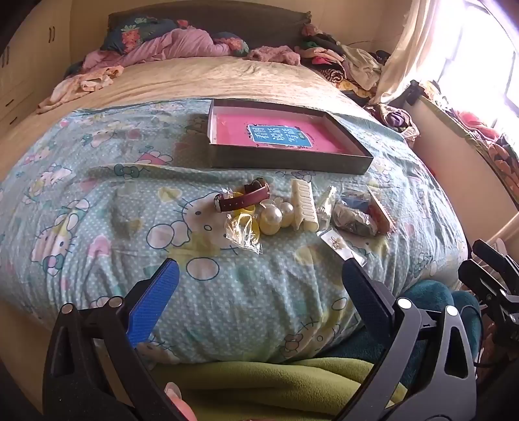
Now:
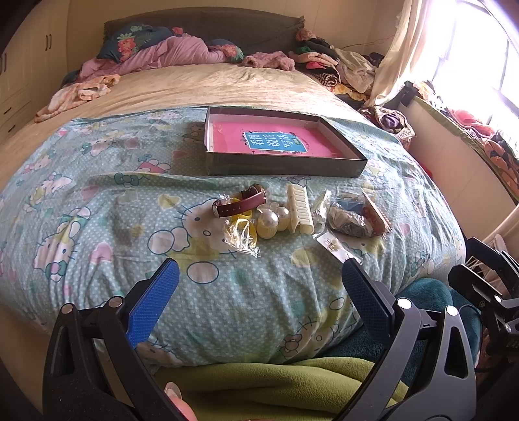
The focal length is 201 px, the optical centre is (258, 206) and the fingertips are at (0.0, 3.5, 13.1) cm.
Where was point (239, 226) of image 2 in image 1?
[242, 222]
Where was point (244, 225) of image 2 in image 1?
[246, 220]
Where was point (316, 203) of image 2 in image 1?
[321, 200]
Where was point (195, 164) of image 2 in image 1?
[198, 156]
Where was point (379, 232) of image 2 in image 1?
[383, 231]
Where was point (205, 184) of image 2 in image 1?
[207, 177]
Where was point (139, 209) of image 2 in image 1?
[139, 202]
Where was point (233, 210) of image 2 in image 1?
[236, 205]
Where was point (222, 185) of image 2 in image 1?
[225, 178]
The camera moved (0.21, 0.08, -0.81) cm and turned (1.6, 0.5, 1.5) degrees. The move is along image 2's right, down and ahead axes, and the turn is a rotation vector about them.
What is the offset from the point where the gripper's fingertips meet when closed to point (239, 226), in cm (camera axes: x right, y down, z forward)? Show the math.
In image 1: (242, 222)
Lens distortion: small
Corrected for the turn = (242, 222) rotated by (-1.6, -0.5, -1.5) degrees = (241, 228)
Disparity in x = 241 - 239 = 2 px, too small to triangulate
Estimated depth ~ 22.2 cm
Right of the camera = (x - centre x) * depth / focal length = (239 - 258) * 22.2 / 201 = -2.1 cm
Down from the camera = (y - centre y) * depth / focal length = (226 - 206) * 22.2 / 201 = 2.2 cm
Offset = (right, down, depth) - fingertips = (-2.1, 2.2, 22.2) - (0.0, 3.5, 13.1) = (-2.1, -1.3, 9.1) cm
Between the fingers? no
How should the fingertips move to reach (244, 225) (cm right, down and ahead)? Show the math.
In image 1: (246, 220)
Lens distortion: small
Corrected for the turn = (246, 220) rotated by (-1.6, -0.5, -1.5) degrees = (245, 226)
Disparity in x = 245 - 244 = 1 px, too small to triangulate
Estimated depth ~ 22.6 cm
Right of the camera = (x - centre x) * depth / focal length = (244 - 258) * 22.6 / 201 = -1.6 cm
Down from the camera = (y - centre y) * depth / focal length = (225 - 206) * 22.6 / 201 = 2.1 cm
Offset = (right, down, depth) - fingertips = (-1.6, 2.1, 22.6) - (0.0, 3.5, 13.1) = (-1.6, -1.4, 9.5) cm
Between the fingers? no
